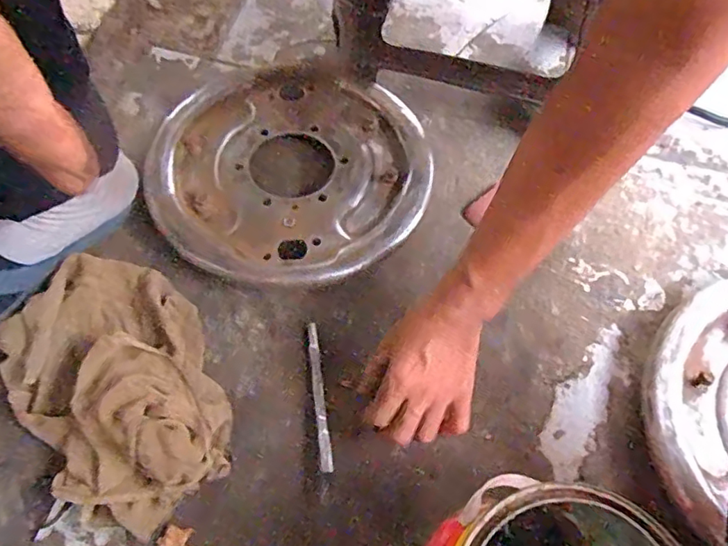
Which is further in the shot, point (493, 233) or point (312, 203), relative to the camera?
point (312, 203)

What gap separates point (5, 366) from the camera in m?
0.482

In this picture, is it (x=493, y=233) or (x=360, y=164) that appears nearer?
(x=493, y=233)

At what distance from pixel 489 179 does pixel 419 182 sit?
103mm

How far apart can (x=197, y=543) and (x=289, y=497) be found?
81 millimetres

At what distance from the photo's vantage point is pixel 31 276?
50.5cm

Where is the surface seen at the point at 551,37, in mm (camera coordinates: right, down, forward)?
(258, -324, 734)

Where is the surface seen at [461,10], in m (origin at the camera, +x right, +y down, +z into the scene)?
(0.138, -0.371, 0.752)

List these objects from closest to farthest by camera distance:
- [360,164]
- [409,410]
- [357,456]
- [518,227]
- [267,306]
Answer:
[518,227], [409,410], [357,456], [267,306], [360,164]

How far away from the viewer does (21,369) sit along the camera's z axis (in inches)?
18.81

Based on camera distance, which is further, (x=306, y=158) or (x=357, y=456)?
(x=306, y=158)

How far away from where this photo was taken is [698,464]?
451mm

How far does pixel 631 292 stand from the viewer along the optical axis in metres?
0.558

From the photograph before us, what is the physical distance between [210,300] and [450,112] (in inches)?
14.67

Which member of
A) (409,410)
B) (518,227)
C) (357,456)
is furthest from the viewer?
(357,456)

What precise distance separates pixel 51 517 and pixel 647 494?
0.500 meters

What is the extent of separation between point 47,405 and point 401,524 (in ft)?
1.080

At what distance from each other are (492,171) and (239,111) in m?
0.304

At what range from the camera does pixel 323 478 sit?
18.12 inches

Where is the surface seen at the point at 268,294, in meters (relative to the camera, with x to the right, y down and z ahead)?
(-0.098, 0.022, 0.550)

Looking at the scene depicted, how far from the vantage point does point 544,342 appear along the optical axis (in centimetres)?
54.1

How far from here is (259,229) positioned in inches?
21.26

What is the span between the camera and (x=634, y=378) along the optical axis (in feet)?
1.705
